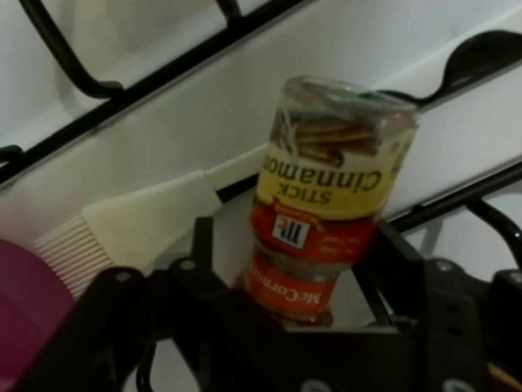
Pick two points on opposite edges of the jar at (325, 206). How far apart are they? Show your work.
True size ~ 4.6 cm
Edge pixels: (256, 185), (375, 222)
Apparent size = sqrt((375 - 256)**2 + (222 - 185)**2) = 125 px
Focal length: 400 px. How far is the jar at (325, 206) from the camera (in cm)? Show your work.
Depth = focal length * true size / apparent size = 400 * 4.6 / 125 = 14.7 cm
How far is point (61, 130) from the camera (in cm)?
19.2
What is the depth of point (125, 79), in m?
0.19
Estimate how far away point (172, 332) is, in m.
0.12
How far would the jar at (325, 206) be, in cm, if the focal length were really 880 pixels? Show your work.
Depth = focal length * true size / apparent size = 880 * 4.6 / 125 = 32.4 cm
